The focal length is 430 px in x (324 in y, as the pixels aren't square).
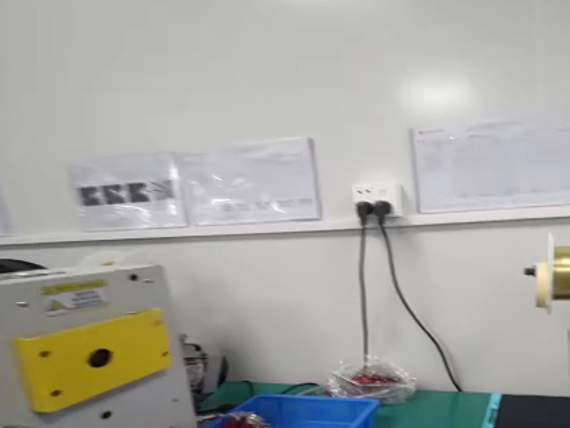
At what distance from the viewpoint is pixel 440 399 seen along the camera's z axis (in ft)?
2.418

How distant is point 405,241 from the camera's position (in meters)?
0.800

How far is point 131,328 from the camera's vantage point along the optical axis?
0.629m

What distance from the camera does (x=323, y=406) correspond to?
2.342 ft

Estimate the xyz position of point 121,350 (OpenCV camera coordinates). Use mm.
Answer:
(-197, 230, 606)

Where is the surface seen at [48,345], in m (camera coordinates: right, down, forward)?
(-0.247, 0.195, 0.558)

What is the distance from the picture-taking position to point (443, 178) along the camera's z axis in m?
0.784

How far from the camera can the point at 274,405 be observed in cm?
75.5

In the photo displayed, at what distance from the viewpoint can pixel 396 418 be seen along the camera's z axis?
66.6cm

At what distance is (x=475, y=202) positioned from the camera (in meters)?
0.734

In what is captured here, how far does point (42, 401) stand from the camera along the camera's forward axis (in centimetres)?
53.6
